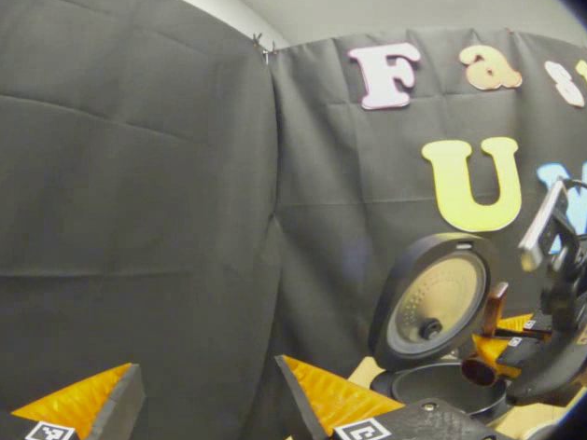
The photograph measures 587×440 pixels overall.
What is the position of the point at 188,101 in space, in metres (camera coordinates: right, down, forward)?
(-0.308, -0.424, 0.813)

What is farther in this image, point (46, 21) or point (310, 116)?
point (310, 116)

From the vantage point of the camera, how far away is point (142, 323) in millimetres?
609

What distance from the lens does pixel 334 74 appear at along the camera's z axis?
1.140m

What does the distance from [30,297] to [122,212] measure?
12.22 inches

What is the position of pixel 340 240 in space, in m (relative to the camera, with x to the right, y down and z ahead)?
(0.164, 0.082, 1.026)

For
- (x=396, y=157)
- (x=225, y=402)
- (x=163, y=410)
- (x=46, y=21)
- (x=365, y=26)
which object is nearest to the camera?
(x=46, y=21)

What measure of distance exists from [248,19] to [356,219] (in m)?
2.617

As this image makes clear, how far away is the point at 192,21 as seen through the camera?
876 mm

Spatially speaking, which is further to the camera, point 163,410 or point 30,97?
point 163,410

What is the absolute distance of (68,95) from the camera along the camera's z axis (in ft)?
1.546

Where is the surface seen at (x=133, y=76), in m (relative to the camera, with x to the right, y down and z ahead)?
(-0.408, -0.453, 0.639)

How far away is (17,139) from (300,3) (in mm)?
3077

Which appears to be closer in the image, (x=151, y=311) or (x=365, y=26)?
(x=151, y=311)

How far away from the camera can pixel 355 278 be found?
39.01 inches

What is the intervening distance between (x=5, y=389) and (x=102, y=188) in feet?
1.881

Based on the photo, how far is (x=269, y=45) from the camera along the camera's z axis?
133.3 cm

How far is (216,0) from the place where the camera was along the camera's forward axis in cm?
185.3

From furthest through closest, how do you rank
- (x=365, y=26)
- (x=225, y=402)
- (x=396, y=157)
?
(x=365, y=26) → (x=396, y=157) → (x=225, y=402)

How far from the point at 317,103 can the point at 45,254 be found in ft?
3.671

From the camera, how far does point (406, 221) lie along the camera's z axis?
962mm

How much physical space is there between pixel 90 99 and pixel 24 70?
0.191 metres

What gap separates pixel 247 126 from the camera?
1.049m
